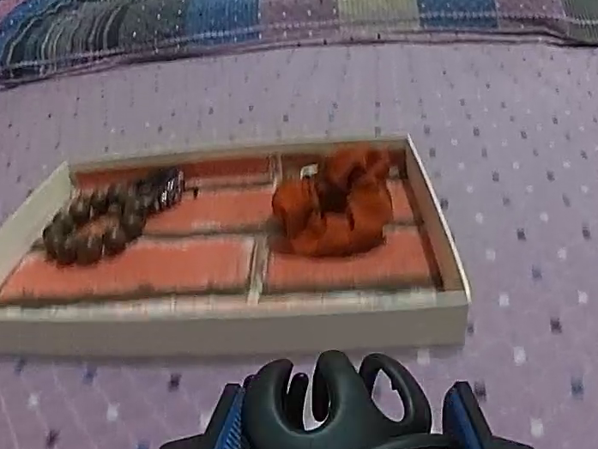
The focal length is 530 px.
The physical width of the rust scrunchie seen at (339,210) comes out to 8.1 centimetres.
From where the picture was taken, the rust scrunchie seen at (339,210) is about 37.5 centimetres away.
